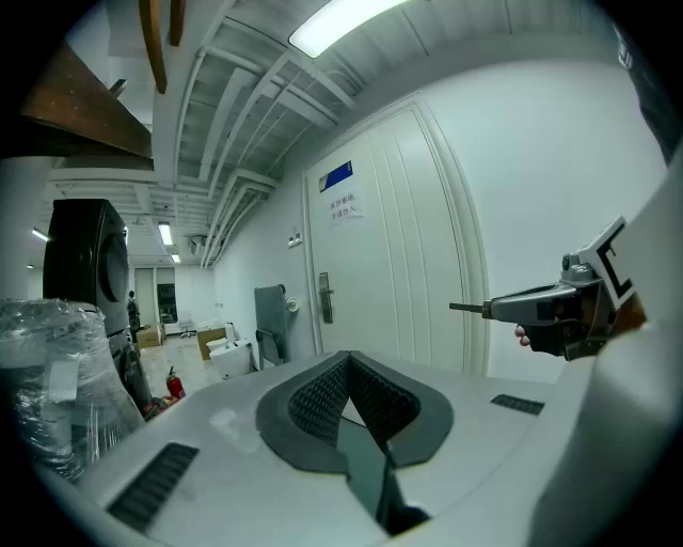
As far as I can tell, the surface at (206, 365) is 2253 millimeters from the camera.
Between the surface at (242, 272) and the surface at (306, 300), the nearer to the camera turns out to be the surface at (306, 300).
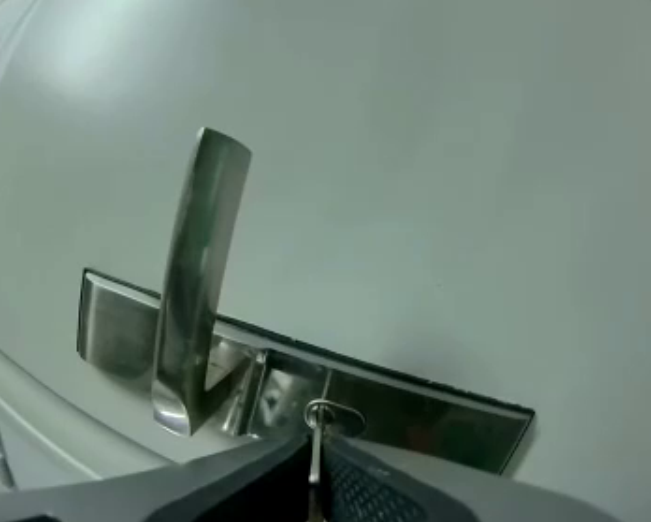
As far as I can tell, the surface at (238, 169) is 107 millimeters from the camera.
